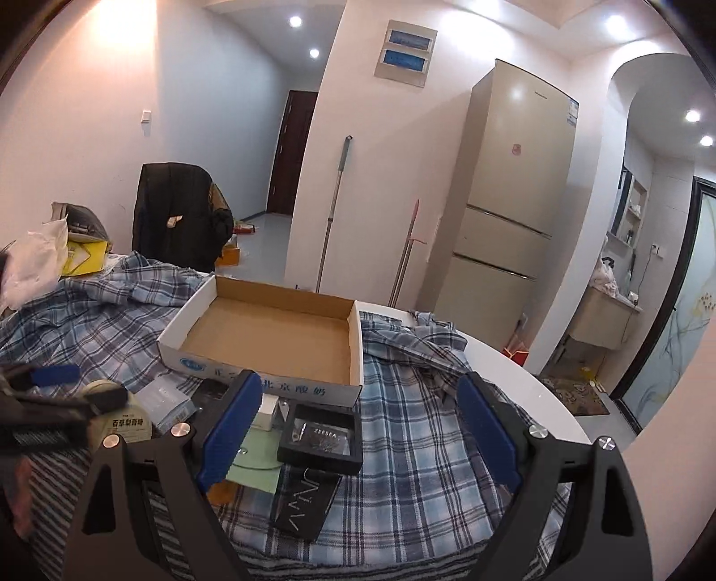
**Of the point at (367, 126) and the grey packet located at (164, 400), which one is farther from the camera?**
The point at (367, 126)

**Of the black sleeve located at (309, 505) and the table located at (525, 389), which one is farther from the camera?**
The table

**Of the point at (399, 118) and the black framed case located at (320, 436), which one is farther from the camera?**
The point at (399, 118)

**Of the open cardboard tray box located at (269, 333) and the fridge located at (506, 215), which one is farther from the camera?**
The fridge

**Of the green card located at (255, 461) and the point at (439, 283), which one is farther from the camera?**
The point at (439, 283)

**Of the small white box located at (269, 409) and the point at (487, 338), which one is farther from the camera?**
The point at (487, 338)

